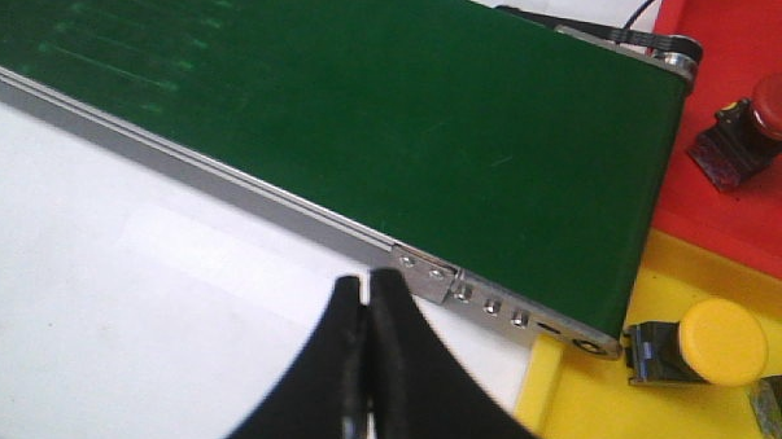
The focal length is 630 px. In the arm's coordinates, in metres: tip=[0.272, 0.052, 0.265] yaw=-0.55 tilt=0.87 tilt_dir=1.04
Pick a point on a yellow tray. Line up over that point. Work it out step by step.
Yellow tray: at (579, 403)
Where the gripper would land: (386, 427)
Gap right in the picture ≈ 0.102 m
Gap up in the picture ≈ 0.016 m
Picture right, in the arm's axes = (cos(yaw), sin(yaw)) = (cos(-0.55), sin(-0.55)) = (0.853, -0.523)
Picture up, in the arm's axes = (-sin(yaw), cos(yaw)) = (0.523, 0.853)
Move = gap right * picture right + gap up * picture up = 0.102 * (0.853, -0.523) + 0.016 * (0.523, 0.853) = (0.095, -0.040) m
Target = tip + move = (0.272, 0.052) + (0.095, -0.040) = (0.367, 0.012) m
Length of the move = sqrt(0.095^2 + (-0.040)^2) = 0.103 m
Lined up before moving (within 0.02 m)? 0.103 >= 0.02, so no
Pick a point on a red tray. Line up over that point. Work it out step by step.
Red tray: at (725, 5)
Where the gripper would land: (386, 427)
Gap right in the picture ≈ 0.247 m
Gap up in the picture ≈ 0.270 m
Picture right, in the arm's axes = (cos(yaw), sin(yaw)) = (cos(-0.55), sin(-0.55)) = (0.853, -0.523)
Picture up, in the arm's axes = (-sin(yaw), cos(yaw)) = (0.523, 0.853)
Move = gap right * picture right + gap up * picture up = 0.247 * (0.853, -0.523) + 0.270 * (0.523, 0.853) = (0.352, 0.101) m
Target = tip + move = (0.272, 0.052) + (0.352, 0.101) = (0.624, 0.153) m
Length of the move = sqrt(0.352^2 + 0.101^2) = 0.366 m
Lined up before moving (within 0.02 m)? 0.366 >= 0.02, so no
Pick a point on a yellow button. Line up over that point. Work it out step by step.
Yellow button: at (722, 342)
Where the gripper would land: (386, 427)
Gap right in the picture ≈ 0.147 m
Gap up in the picture ≈ 0.029 m
Picture right, in the arm's axes = (cos(yaw), sin(yaw)) = (cos(-0.55), sin(-0.55)) = (0.853, -0.523)
Picture up, in the arm's axes = (-sin(yaw), cos(yaw)) = (0.523, 0.853)
Move = gap right * picture right + gap up * picture up = 0.147 * (0.853, -0.523) + 0.029 * (0.523, 0.853) = (0.141, -0.052) m
Target = tip + move = (0.272, 0.052) + (0.141, -0.052) = (0.413, 0.000) m
Length of the move = sqrt(0.141^2 + (-0.052)^2) = 0.150 m
Lined up before moving (within 0.02 m)? 0.150 >= 0.02, so no
